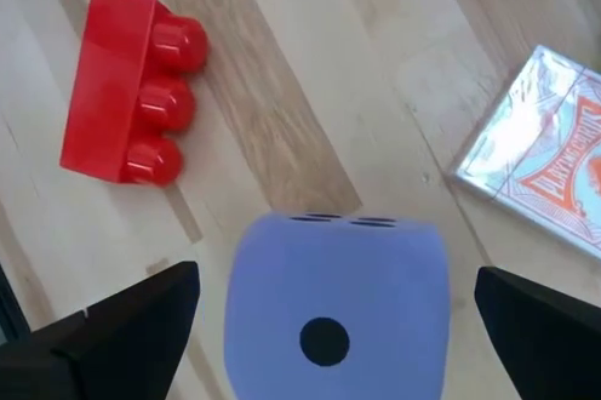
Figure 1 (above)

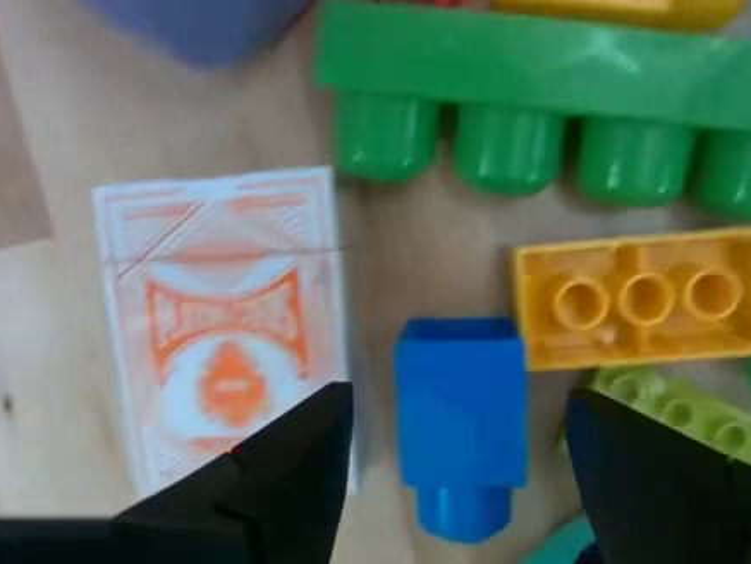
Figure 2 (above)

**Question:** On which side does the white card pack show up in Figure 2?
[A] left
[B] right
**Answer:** [A] left

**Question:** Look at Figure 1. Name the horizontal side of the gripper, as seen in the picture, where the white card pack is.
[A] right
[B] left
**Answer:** [A] right

